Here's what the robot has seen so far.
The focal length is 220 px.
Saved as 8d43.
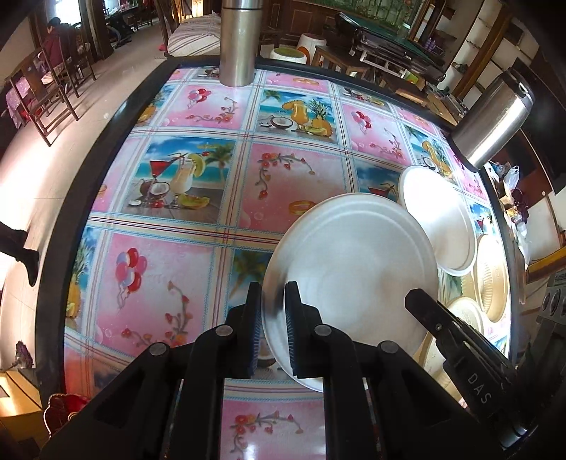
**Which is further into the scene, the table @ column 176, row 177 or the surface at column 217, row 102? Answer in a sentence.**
Out of the table @ column 176, row 177 and the surface at column 217, row 102, the one further from the camera is the surface at column 217, row 102.

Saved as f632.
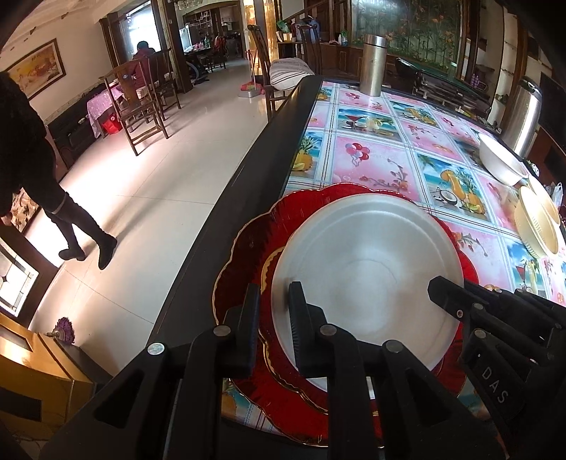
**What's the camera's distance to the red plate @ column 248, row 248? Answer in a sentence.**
From the lens, the red plate @ column 248, row 248 is about 16.1 centimetres away.

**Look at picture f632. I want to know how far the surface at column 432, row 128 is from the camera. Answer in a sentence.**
The camera is separated from the surface at column 432, row 128 by 36.8 centimetres.

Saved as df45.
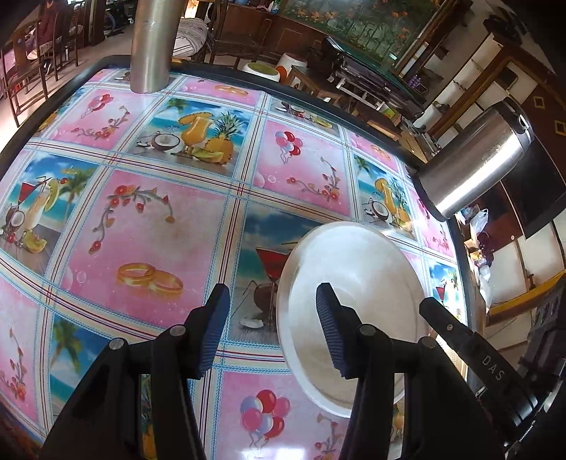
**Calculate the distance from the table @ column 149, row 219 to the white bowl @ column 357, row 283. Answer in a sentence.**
The distance of the table @ column 149, row 219 from the white bowl @ column 357, row 283 is about 19.7 centimetres.

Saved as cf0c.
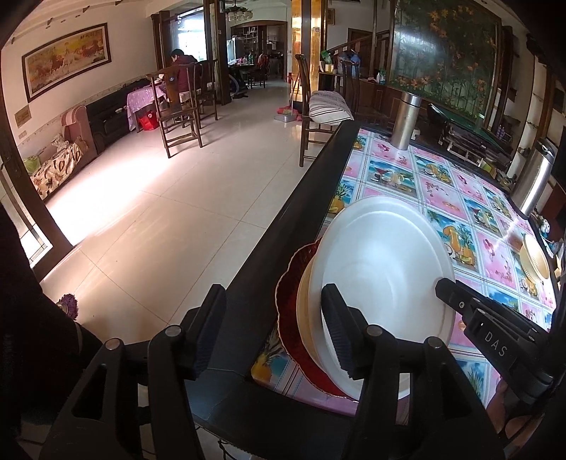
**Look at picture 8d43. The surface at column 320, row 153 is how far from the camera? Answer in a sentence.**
The depth of the surface at column 320, row 153 is 28.2 centimetres.

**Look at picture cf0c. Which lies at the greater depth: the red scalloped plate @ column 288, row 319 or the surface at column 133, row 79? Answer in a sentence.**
Of the red scalloped plate @ column 288, row 319 and the surface at column 133, row 79, the more remote from the camera is the surface at column 133, row 79.

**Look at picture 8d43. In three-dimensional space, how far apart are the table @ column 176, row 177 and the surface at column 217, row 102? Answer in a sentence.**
The estimated distance from the surface at column 217, row 102 to the table @ column 176, row 177 is 16.3 centimetres.

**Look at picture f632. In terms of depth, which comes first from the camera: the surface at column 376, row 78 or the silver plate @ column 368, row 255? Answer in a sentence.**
The nearer to the camera, of the surface at column 376, row 78 and the silver plate @ column 368, row 255, is the silver plate @ column 368, row 255.

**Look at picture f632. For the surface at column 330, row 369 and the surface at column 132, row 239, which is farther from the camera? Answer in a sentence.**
Of the surface at column 330, row 369 and the surface at column 132, row 239, the more remote from the camera is the surface at column 132, row 239.

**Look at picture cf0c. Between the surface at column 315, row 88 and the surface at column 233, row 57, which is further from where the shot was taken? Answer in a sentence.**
Of the surface at column 233, row 57 and the surface at column 315, row 88, the more remote from the camera is the surface at column 233, row 57.

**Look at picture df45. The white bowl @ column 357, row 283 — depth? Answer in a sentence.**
Relative to the camera, the white bowl @ column 357, row 283 sits at a depth of 19.1 centimetres.

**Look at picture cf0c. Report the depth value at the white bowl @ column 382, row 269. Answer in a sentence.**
The distance from the camera to the white bowl @ column 382, row 269 comes out to 16.7 centimetres.

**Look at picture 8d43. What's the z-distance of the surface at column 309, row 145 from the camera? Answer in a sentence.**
The surface at column 309, row 145 sits 28.5 centimetres from the camera.

